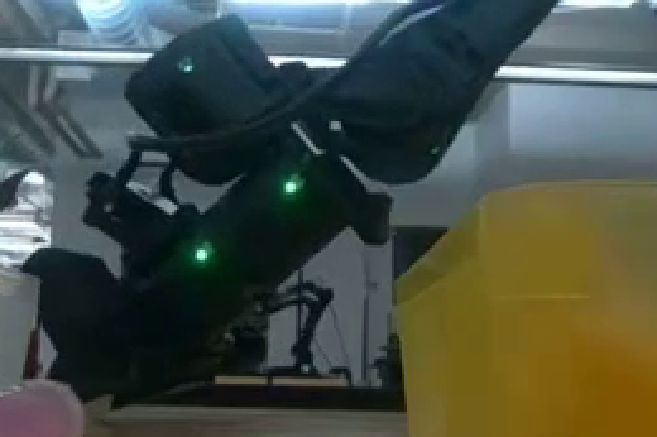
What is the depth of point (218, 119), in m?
0.421
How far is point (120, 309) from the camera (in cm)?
39.3
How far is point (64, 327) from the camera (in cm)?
37.7
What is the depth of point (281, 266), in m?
0.429
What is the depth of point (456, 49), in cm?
41.1
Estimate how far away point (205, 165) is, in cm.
44.9
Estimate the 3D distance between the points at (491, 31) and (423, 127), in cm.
6.4
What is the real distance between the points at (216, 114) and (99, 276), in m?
0.101
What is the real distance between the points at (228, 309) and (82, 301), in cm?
8.7
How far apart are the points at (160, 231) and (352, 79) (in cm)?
12.9
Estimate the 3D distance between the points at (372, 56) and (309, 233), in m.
0.094
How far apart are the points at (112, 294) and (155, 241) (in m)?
0.052
